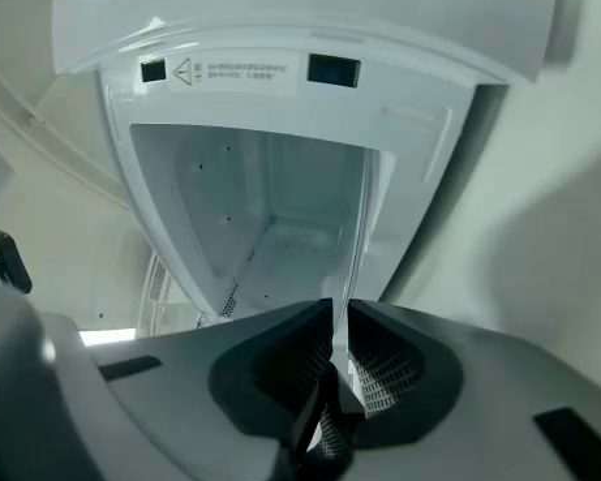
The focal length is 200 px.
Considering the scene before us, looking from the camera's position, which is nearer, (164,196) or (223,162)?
(164,196)

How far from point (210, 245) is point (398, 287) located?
239mm

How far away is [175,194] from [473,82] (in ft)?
0.75

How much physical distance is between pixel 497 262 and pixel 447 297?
44 millimetres

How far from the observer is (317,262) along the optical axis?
0.40 metres

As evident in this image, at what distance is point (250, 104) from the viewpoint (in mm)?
79

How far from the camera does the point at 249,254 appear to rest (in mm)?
391

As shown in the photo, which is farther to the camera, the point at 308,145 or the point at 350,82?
the point at 308,145

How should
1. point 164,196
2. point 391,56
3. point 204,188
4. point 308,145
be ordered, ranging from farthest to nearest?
point 308,145 > point 204,188 > point 164,196 > point 391,56

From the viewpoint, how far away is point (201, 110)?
0.09m

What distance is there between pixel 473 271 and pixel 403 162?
7.0 centimetres

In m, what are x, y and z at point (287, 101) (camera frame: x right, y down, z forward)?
(-0.008, -0.061, 0.074)

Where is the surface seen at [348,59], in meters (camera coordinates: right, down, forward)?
(0.016, -0.070, 0.055)

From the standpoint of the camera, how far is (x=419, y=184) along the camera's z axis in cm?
8.7

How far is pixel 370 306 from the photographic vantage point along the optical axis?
0.10 meters

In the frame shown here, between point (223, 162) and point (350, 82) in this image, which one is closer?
point (350, 82)

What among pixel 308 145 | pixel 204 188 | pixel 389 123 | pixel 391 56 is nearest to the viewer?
pixel 391 56

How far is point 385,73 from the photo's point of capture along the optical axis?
55 millimetres

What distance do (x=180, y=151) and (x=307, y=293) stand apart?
0.28 m

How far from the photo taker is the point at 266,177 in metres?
0.39

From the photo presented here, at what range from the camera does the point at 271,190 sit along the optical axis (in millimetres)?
421

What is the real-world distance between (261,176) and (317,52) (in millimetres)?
336

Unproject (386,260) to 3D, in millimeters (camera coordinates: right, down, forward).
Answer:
(61, 16, 133)
